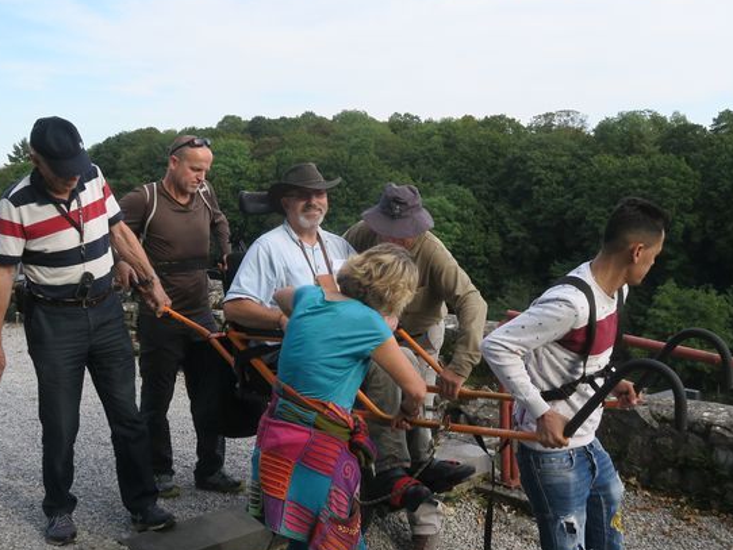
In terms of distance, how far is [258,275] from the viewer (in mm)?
3494

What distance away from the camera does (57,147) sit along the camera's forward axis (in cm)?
333

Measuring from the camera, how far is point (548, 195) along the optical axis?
2121 inches

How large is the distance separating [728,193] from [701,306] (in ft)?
28.7

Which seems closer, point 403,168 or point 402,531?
point 402,531

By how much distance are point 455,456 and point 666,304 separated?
131 ft

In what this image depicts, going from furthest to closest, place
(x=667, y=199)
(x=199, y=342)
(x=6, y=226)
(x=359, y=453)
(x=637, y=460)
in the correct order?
1. (x=667, y=199)
2. (x=637, y=460)
3. (x=199, y=342)
4. (x=6, y=226)
5. (x=359, y=453)

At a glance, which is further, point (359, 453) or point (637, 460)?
point (637, 460)

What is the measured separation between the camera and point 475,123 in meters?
70.9

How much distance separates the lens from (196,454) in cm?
515

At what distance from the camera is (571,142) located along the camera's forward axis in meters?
56.8

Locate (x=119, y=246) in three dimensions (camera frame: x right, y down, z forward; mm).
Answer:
(-1172, -135, 3833)

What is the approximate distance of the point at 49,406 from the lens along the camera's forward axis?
3572 mm

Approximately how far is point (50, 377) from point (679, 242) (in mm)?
47834

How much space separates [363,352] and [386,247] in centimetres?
36

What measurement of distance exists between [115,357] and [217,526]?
0.94 m

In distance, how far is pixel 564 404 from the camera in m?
2.74

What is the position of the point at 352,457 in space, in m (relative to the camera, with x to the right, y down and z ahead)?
(-0.05, 0.61, 2.72)

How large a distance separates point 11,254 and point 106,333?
561 millimetres

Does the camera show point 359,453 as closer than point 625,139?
Yes

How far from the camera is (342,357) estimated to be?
102 inches

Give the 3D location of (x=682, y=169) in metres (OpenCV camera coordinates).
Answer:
(18.27, -6.10, 47.55)

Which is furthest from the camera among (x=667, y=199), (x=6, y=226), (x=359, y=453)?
(x=667, y=199)
